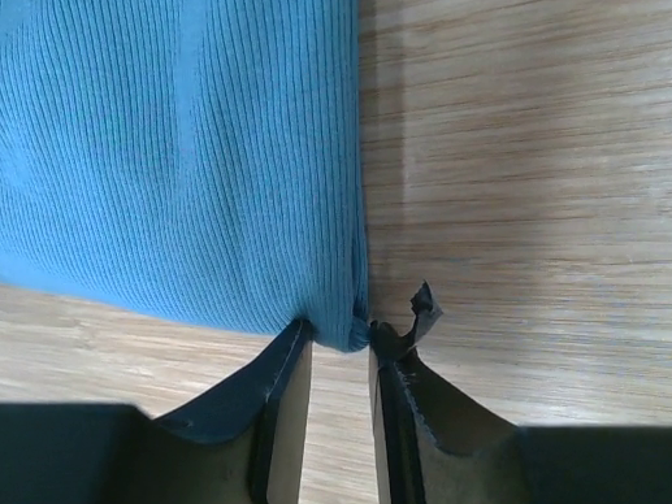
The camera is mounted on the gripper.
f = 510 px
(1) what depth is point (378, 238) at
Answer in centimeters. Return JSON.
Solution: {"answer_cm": 13.6}
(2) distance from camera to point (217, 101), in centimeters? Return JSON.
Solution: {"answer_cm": 12.1}
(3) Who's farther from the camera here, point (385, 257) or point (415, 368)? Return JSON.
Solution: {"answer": "point (385, 257)"}
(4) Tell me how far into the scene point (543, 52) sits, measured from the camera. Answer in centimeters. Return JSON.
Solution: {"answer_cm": 10.0}
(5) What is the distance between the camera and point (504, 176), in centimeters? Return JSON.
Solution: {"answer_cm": 11.4}
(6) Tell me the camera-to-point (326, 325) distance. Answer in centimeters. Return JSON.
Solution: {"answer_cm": 14.1}
